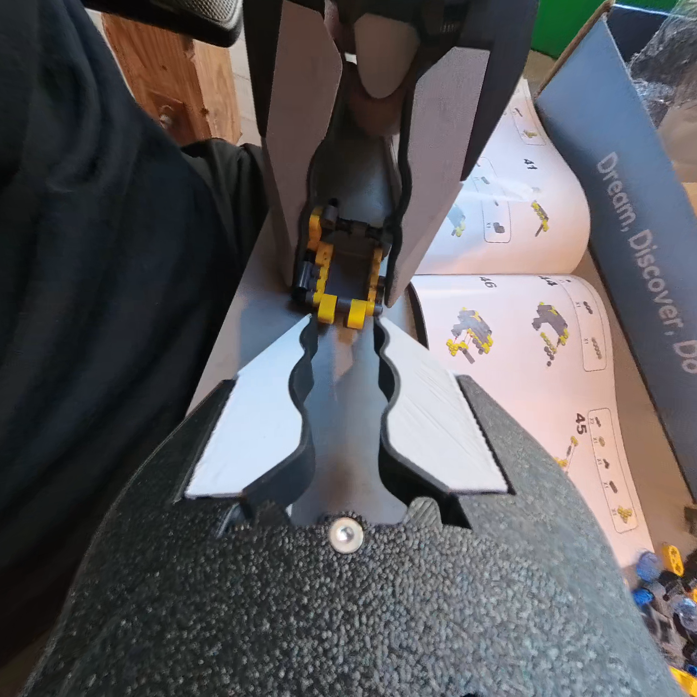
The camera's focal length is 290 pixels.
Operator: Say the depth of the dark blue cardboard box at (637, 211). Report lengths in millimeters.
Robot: 186
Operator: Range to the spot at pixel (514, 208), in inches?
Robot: 7
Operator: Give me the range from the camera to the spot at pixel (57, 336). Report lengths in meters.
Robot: 0.10
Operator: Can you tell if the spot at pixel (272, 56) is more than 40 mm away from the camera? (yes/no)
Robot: yes
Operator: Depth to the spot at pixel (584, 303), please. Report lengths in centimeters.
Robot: 19
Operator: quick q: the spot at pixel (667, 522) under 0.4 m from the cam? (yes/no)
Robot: yes
